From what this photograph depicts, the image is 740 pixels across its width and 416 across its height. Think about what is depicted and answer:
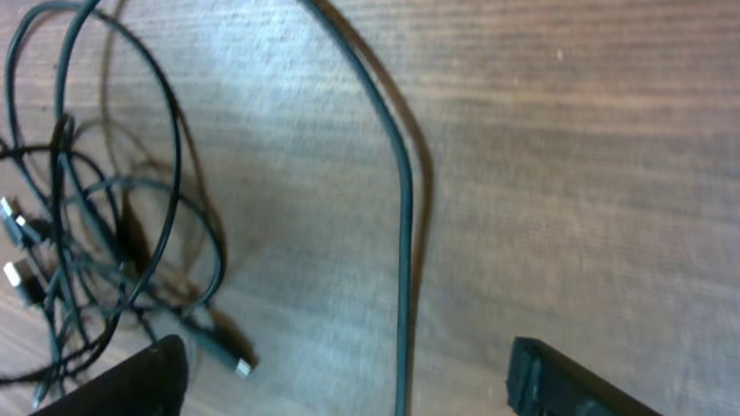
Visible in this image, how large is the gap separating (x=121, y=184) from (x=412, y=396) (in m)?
0.17

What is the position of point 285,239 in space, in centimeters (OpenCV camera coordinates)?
(-3.5, 1.3, 16.7)

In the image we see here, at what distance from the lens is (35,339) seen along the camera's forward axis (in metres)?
0.27

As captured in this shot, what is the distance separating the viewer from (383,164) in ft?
0.47

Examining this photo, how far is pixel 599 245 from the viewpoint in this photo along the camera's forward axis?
0.395ft

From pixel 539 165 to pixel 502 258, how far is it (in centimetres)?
3.1

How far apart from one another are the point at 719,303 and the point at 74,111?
0.915 feet

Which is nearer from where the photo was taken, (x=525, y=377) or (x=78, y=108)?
(x=525, y=377)

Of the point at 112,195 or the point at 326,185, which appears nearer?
the point at 326,185

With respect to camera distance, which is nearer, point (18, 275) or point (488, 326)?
point (488, 326)

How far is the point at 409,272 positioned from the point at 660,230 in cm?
7.5

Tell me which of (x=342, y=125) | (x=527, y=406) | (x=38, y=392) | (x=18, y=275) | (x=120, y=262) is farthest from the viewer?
(x=38, y=392)

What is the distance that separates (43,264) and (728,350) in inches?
13.15

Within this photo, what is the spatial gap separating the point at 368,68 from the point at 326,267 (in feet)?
0.25

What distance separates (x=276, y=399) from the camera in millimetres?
186

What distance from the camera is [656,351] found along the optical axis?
12.0cm

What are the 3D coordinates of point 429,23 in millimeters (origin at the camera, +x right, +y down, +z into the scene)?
(19, -58, 128)

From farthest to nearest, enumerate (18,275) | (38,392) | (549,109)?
(38,392)
(18,275)
(549,109)

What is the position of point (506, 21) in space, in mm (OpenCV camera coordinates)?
(40, -54, 120)

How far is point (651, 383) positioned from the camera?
4.79 inches

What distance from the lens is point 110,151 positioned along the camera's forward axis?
0.20m

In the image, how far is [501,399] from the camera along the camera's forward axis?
0.464 feet

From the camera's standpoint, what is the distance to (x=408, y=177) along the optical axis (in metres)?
0.14
